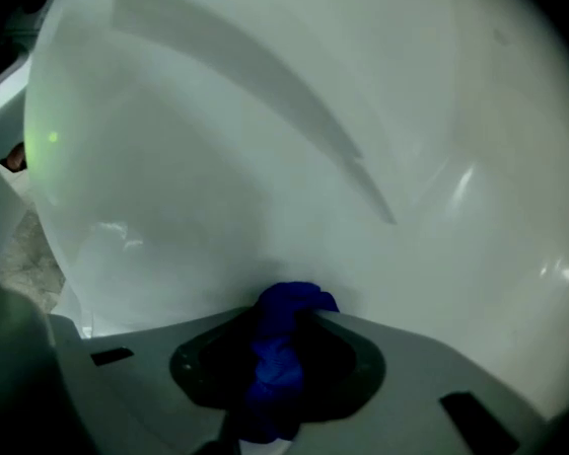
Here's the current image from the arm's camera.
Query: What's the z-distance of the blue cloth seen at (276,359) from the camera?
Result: around 7 centimetres
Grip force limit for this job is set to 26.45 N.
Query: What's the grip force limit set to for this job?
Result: The grip force limit is 26.45 N.
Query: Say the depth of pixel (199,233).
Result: around 7 centimetres
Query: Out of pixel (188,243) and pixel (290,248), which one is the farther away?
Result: pixel (290,248)
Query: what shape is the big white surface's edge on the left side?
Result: Curved, bowing outward
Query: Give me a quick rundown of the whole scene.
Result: A gripper at the bottom of the frame is holding a crumpled piece of dark blue fabric between its dark fingertips. Most of the view behind it is a smooth, glossy white surface with a few bright reflections. A bit of grey mottled surface shows at the left edge.
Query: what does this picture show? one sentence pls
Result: A close-up wrist-camera view of a gripper pinching some bunched-up blue fabric in front of a shiny white curved surface.
